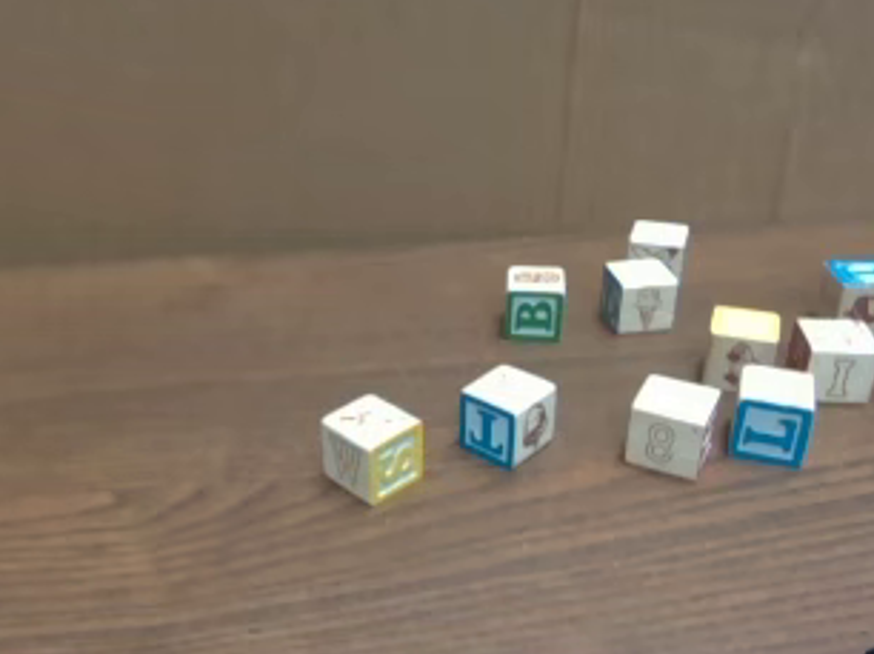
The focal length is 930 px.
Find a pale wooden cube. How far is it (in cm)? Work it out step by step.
Pixel: (672, 406)
Edge pixels: (661, 470), (682, 381)
Size in the image = √((682 - 661)² + (470 - 381)²) = 91 px
Actual size ≈ 3.9 cm
Depth = focal length · actual size / size in the image = 930 · 3.9 / 91 = 39.9 cm
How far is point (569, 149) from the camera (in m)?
0.601
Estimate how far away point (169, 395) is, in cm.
46.8
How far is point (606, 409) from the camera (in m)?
0.439
